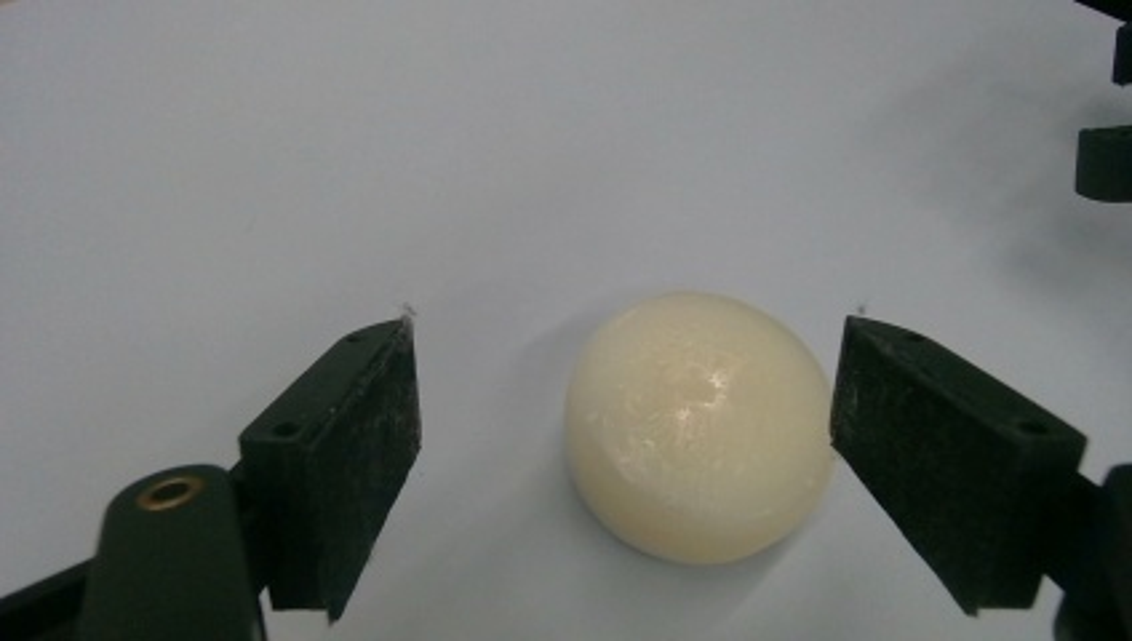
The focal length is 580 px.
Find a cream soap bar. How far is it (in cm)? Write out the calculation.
Pixel: (695, 425)
Opposite edges: (698, 292), (698, 564)
Size in the image = 564 − 292 = 272 px
Real size ≈ 6.5 cm
Distance from the camera = focal length × real size / size in the image = 580 × 6.5 / 272 = 13.9 cm
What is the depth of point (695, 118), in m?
0.247
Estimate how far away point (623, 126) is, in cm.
24.2
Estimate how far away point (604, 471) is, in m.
0.128
